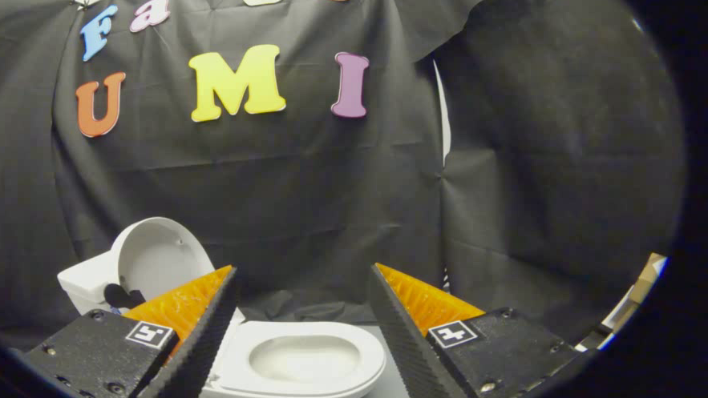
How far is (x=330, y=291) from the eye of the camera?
1.232m

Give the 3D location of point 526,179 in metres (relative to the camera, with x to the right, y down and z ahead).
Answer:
(0.536, -0.044, 0.656)

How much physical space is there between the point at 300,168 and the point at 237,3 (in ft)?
3.048

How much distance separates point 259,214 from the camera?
103.9cm

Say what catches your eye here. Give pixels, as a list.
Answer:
- toilet (300, 366)
- lid (159, 258)

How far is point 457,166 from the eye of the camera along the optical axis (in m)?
0.956

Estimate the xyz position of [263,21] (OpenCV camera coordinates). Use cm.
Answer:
(-34.8, -85.8, 78.7)

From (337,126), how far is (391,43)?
498mm

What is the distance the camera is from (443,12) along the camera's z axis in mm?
640

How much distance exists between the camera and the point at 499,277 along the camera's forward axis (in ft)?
2.541

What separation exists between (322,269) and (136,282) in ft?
3.046

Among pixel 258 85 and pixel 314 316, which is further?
pixel 314 316

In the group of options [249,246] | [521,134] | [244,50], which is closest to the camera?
[521,134]

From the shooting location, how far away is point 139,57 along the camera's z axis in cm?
64.9

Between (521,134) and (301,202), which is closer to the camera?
(521,134)

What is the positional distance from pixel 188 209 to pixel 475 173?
1154mm

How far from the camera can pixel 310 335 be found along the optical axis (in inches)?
22.27

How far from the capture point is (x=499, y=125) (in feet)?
2.287
